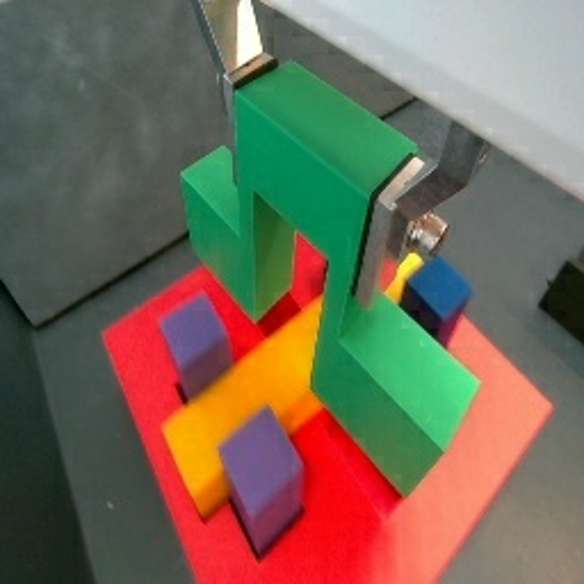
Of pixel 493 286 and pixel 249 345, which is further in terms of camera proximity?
pixel 493 286

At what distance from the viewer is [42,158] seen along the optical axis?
0.328m

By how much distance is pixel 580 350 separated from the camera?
12.70 inches

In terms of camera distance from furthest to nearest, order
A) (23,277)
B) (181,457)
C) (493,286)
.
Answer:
(493,286) → (23,277) → (181,457)

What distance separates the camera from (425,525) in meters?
0.203

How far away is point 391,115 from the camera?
1.717 ft

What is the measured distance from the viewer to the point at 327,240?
12.9 cm

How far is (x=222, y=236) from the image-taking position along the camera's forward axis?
19.1cm

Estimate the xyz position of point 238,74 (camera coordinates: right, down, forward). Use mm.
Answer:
(-18, -64, 137)

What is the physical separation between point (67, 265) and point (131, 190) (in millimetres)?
82

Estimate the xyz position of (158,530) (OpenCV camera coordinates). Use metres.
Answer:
(-0.090, 0.125, 0.251)

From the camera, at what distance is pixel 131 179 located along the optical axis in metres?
0.364

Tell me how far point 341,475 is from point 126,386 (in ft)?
0.494

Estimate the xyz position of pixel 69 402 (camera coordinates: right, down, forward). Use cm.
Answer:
(-18.3, 6.9, 30.0)

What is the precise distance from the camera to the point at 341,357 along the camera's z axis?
0.155 m

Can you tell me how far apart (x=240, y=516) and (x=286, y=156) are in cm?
16.1

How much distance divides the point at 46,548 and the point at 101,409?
98mm

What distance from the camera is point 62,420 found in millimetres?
292

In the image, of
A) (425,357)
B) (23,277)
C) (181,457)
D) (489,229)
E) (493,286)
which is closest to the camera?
(425,357)

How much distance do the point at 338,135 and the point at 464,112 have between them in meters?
0.062

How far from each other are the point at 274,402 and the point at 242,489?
0.054 metres

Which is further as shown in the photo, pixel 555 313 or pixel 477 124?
pixel 555 313

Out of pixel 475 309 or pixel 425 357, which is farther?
pixel 475 309
